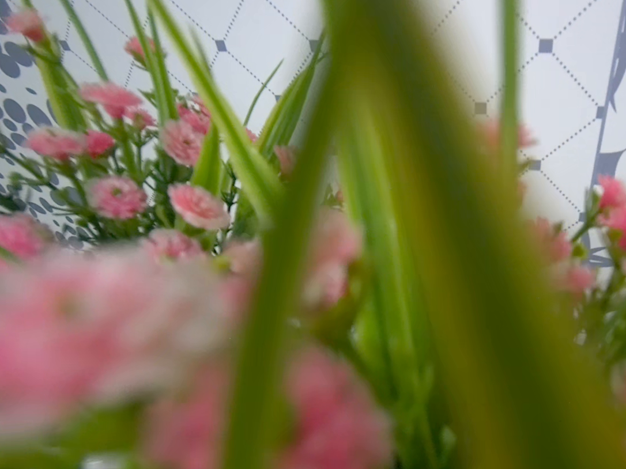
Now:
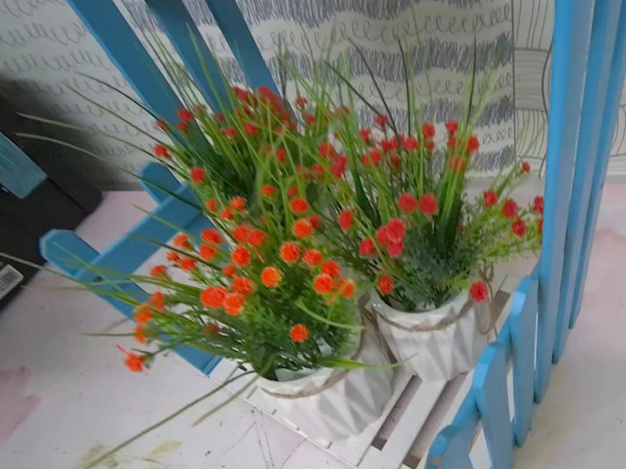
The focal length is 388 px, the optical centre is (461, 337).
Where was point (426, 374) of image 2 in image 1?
out of view
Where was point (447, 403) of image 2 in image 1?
out of view
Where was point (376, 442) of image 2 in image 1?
out of view
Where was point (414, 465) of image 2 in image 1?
out of view
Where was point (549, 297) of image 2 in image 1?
out of view
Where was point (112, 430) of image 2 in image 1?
out of view
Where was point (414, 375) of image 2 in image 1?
out of view
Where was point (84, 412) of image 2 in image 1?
out of view
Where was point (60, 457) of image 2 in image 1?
out of view
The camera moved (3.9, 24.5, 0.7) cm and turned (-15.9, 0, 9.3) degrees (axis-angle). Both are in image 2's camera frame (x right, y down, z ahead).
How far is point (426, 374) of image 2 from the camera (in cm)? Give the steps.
Match in image 1: out of view, so can't triangulate
Depth ≈ 31.6 cm
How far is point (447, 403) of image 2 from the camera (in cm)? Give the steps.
Match in image 1: out of view, so can't triangulate
Depth ≈ 31.7 cm
